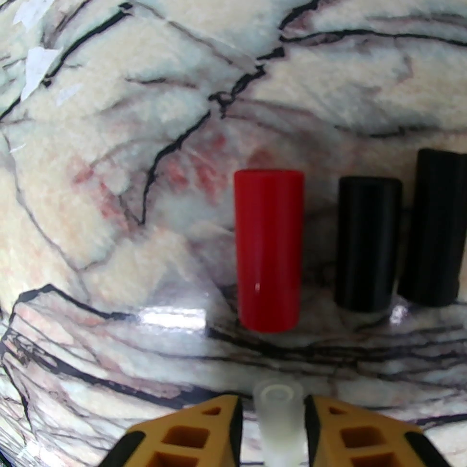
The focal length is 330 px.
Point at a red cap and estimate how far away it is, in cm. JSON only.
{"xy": [267, 196], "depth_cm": 6.9}
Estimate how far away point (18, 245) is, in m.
0.10
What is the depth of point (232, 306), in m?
0.09
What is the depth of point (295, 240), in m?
0.07
